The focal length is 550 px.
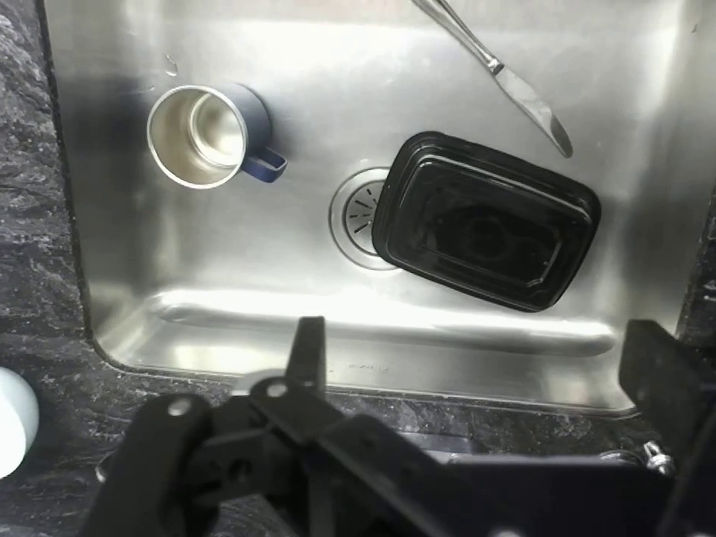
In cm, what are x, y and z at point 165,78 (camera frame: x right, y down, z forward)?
(-19.6, -19.3, 56.5)

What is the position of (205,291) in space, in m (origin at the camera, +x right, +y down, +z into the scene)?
(-0.178, 0.027, 0.647)

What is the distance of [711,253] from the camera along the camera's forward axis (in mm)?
437

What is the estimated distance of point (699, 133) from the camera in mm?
455

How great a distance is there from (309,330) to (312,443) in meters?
0.05

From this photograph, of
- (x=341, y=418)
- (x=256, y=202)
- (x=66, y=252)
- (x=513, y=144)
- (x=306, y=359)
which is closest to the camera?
(x=341, y=418)

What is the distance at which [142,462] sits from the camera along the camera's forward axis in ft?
0.30

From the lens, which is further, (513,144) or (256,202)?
(256,202)

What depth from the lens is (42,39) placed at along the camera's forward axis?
0.44 m

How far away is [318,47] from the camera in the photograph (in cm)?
53.6

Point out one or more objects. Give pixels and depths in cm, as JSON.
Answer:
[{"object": "black container", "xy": [484, 221], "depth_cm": 53.9}, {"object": "sink", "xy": [257, 239], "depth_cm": 61.8}, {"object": "knife", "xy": [526, 97], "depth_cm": 52.6}, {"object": "mug", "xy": [208, 137], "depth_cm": 54.1}]

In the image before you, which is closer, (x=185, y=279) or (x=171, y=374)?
(x=171, y=374)

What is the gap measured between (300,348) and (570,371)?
49.8cm

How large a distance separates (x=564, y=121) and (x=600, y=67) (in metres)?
0.06

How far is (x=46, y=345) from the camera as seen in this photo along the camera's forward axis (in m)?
0.53

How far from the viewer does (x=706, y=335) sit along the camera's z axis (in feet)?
1.49

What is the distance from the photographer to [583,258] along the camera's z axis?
0.55 meters

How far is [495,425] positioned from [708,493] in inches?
18.52
